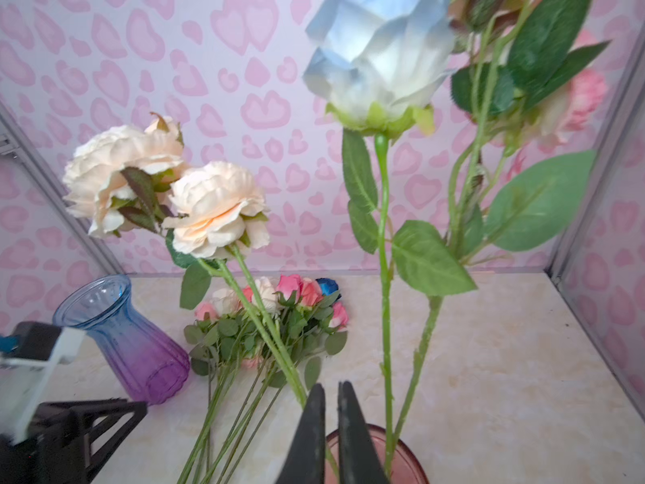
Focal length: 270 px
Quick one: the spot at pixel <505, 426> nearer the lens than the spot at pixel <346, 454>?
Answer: No.
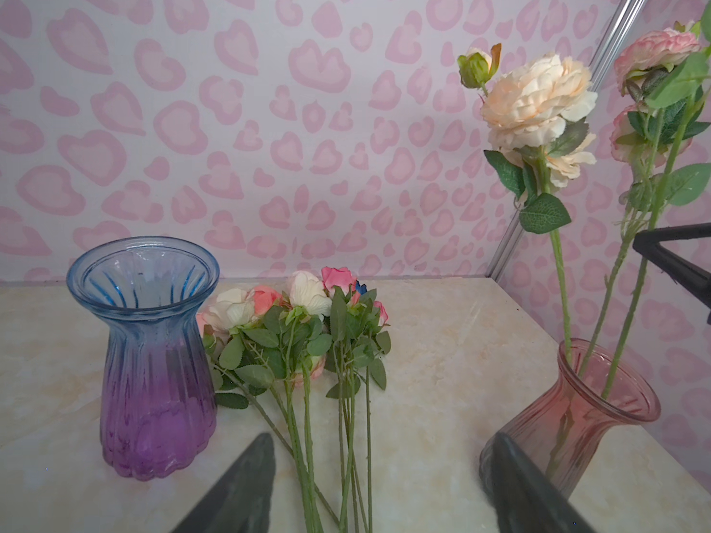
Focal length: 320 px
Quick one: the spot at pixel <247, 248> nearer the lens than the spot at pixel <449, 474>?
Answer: No.
